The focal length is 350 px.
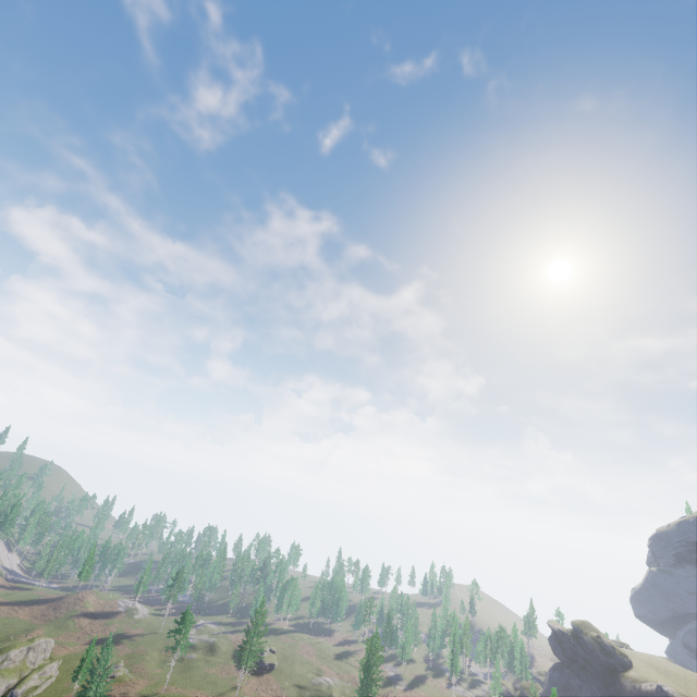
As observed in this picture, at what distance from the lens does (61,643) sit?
2675 inches

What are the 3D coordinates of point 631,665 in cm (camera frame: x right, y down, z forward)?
(5884, 6610, 7256)

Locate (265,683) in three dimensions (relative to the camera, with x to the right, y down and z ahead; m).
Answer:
(-17.00, 68.35, 71.12)

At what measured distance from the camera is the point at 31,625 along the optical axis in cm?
7150

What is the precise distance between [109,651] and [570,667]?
3615 inches

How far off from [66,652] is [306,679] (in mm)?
47424

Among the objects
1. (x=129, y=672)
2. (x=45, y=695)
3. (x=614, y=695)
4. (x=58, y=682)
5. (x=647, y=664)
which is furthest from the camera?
(x=647, y=664)

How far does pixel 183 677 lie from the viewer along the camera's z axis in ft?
216

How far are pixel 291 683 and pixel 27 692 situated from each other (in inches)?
1813

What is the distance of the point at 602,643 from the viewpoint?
3041 inches

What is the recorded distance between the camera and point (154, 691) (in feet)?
196

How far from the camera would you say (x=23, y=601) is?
7794 cm

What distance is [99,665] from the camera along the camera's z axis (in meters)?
50.9

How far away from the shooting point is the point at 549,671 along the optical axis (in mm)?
79625

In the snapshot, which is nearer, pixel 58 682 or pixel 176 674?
pixel 58 682

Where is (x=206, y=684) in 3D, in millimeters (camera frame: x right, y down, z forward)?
(-26610, 62905, 65250)

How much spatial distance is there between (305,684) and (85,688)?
44.2 metres

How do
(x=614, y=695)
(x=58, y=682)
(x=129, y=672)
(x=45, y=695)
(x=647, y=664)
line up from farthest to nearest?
(x=647, y=664) > (x=614, y=695) > (x=129, y=672) > (x=58, y=682) > (x=45, y=695)

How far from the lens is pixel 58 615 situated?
3009 inches

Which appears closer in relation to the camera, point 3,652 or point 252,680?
point 3,652

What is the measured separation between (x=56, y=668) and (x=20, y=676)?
611 centimetres

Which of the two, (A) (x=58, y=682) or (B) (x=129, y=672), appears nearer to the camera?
(A) (x=58, y=682)

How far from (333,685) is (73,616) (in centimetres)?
5926
